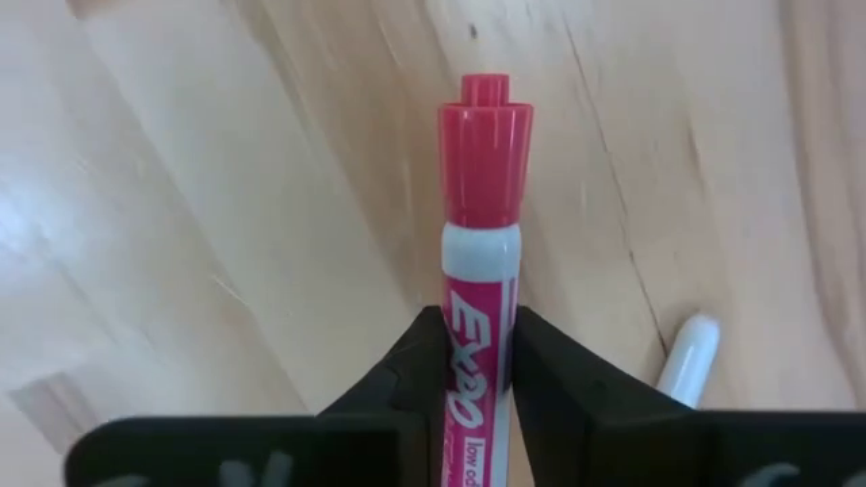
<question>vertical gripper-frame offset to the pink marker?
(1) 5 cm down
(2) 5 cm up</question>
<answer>(2) 5 cm up</answer>
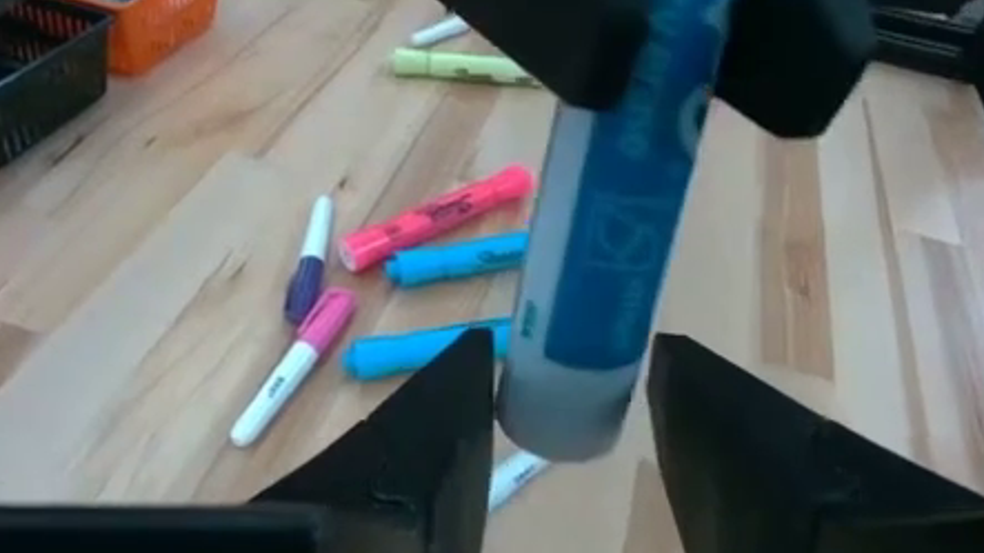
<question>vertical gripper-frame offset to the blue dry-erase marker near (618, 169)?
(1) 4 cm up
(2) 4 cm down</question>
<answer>(1) 4 cm up</answer>
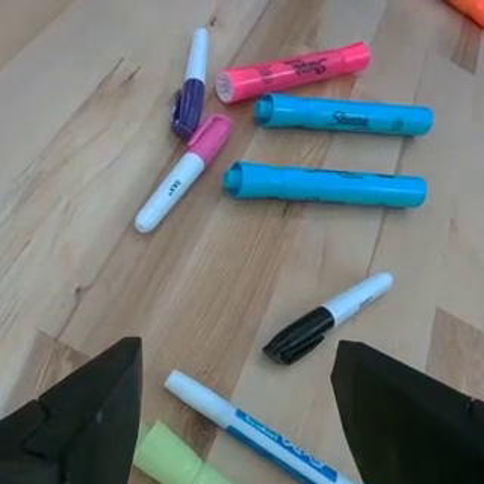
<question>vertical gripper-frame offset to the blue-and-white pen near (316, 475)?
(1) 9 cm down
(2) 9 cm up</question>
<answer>(1) 9 cm down</answer>
